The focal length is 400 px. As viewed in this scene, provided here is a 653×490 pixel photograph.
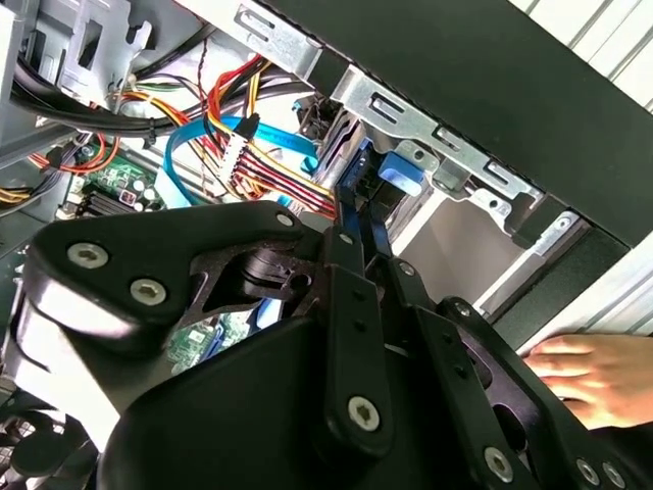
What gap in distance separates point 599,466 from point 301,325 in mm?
68

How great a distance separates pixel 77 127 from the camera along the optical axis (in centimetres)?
22.0

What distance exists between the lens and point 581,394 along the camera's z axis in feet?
1.176

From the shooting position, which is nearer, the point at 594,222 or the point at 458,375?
the point at 458,375

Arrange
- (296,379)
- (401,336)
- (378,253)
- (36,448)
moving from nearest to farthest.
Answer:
(296,379)
(401,336)
(378,253)
(36,448)

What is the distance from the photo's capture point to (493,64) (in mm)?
119

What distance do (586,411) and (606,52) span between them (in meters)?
0.298

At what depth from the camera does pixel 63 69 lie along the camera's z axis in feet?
0.751

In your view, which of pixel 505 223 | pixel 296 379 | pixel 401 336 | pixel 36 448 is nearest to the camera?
pixel 296 379

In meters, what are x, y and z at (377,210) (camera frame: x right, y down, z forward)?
(0.020, -0.013, 0.158)

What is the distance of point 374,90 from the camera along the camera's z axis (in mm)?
127

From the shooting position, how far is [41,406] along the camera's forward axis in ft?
1.122

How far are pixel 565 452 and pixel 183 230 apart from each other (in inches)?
3.62

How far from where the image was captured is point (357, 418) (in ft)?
0.209

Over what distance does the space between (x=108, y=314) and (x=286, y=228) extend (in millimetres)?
54

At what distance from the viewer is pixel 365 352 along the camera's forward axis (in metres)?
0.078

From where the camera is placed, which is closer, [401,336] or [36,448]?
[401,336]

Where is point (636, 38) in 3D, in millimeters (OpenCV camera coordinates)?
(209, -138, 269)

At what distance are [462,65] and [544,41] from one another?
24mm

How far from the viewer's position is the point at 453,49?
0.117 metres

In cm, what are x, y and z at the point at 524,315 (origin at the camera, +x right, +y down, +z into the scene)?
(8.1, 2.9, 16.2)

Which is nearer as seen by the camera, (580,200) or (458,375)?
(458,375)

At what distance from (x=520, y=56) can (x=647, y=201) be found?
7.0 centimetres
